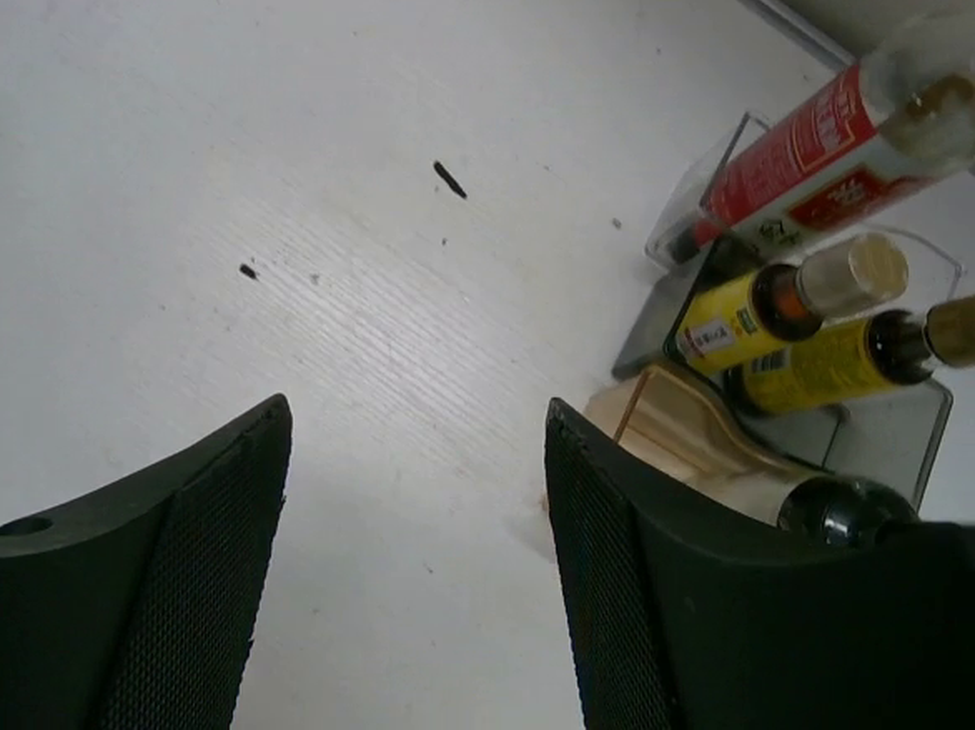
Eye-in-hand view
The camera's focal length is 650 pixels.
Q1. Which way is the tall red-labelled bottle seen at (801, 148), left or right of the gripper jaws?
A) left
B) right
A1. B

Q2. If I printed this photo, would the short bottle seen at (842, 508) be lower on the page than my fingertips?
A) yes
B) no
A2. A

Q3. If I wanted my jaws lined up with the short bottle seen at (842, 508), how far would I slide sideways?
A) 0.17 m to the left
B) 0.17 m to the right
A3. B

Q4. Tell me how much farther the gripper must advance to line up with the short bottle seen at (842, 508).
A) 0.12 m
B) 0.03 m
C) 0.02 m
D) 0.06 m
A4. B

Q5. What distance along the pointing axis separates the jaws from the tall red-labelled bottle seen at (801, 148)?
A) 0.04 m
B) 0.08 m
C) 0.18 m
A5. C

